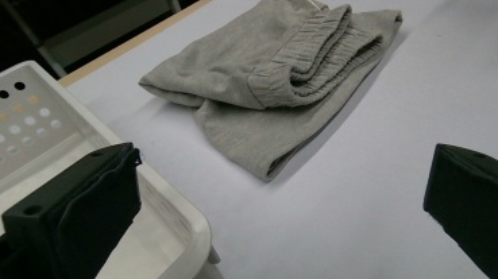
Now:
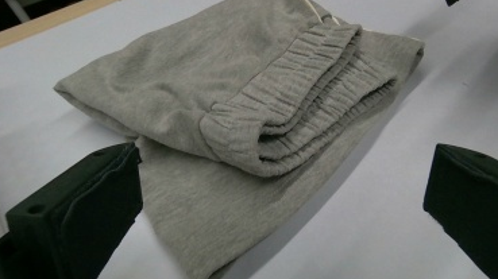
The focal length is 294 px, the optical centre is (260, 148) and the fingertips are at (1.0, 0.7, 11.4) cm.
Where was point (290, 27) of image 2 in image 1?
[299, 18]
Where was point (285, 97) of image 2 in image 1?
[303, 57]
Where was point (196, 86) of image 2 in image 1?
[238, 65]
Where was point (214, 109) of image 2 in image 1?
[255, 71]
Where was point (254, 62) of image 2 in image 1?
[276, 44]
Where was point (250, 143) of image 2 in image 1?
[285, 80]
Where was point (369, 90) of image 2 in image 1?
[362, 45]
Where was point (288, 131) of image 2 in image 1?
[308, 79]
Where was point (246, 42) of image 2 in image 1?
[267, 34]
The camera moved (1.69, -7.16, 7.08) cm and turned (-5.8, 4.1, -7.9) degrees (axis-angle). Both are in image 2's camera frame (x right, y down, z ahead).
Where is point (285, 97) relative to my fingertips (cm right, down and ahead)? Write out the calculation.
Match in image 1: (303, 57)
Lens distortion: small
Without the rotation = (303, 57) rotated by (5.8, -4.1, 7.9) degrees = (297, 30)
Disparity in y = 30 - 97 = -67 px
Pixels from centre = 30 - 148 = -118 px
Depth = (focal length * move down - pixels from centre * move ahead) / disparity = (294 * (-7.16) - (-118) * 7.08) / (-67) = (-2105.04 - (-835.44)) / (-67) = -1269.6 / (-67) = 18.9 cm
Right of the camera = (x - centre x) * depth / focal length = (285 - 260) * 18.9 / 294 = 1.6 cm
Down from the camera = (y - centre y) * depth / focal length = (97 - 148) * 18.9 / 294 = -3.3 cm
From the fingertips = (right, down, depth) - fingertips = (1.6, -3.3, 18.9) - (1.0, 0.7, 11.4) = (0.6, -4.0, 7.5) cm
Between the fingers? no
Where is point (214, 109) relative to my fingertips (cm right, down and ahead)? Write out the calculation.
Match in image 1: (255, 71)
Lens distortion: small
Without the rotation = (255, 71) rotated by (5.8, -4.1, 7.9) degrees = (247, 37)
Disparity in y = 37 - 109 = -72 px
Pixels from centre = 37 - 148 = -111 px
Depth = (focal length * move down - pixels from centre * move ahead) / disparity = (294 * (-7.16) - (-111) * 7.08) / (-72) = (-2105.04 - (-785.88)) / (-72) = -1319.16 / (-72) = 18.3 cm
Right of the camera = (x - centre x) * depth / focal length = (214 - 260) * 18.3 / 294 = -2.9 cm
Down from the camera = (y - centre y) * depth / focal length = (109 - 148) * 18.3 / 294 = -2.4 cm
From the fingertips = (right, down, depth) - fingertips = (-2.9, -2.4, 18.3) - (1.0, 0.7, 11.4) = (-3.9, -3.1, 6.9) cm
Between the fingers? no
